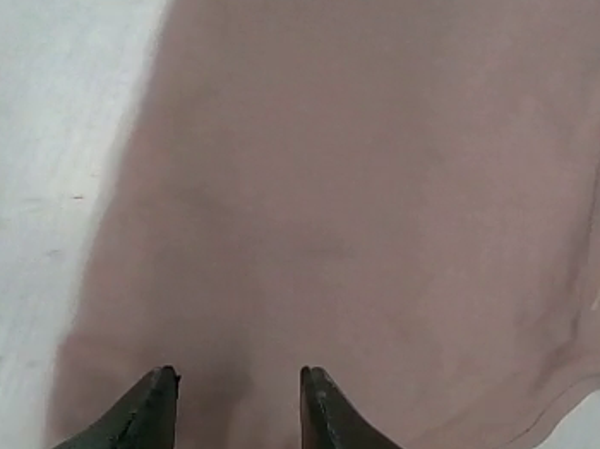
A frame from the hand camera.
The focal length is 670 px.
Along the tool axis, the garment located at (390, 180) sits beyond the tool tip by 7.4 cm.
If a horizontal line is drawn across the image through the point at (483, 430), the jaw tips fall above it.
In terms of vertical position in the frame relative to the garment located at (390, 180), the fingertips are further down.
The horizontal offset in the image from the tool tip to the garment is 4.3 cm to the right.
